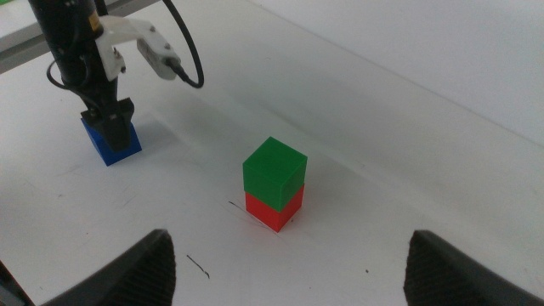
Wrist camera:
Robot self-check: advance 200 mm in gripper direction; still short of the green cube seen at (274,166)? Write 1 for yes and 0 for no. 1
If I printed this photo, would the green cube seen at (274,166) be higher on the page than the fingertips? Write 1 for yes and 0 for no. 1
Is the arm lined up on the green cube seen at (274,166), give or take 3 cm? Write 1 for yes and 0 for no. 0
